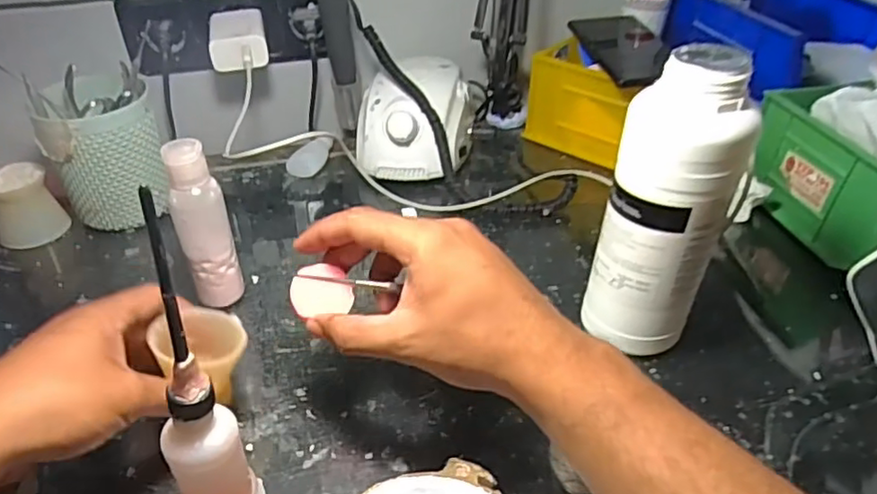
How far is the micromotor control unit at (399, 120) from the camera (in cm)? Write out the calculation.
Edges: (414, 56), (414, 181)
Actual size ~ 12.3 cm
Apparent size = 181 - 56 = 125 px
Focal length ~ 630 px
Distance from the camera = focal length * actual size / apparent size = 630 * 12.3 / 125 = 62.0 cm
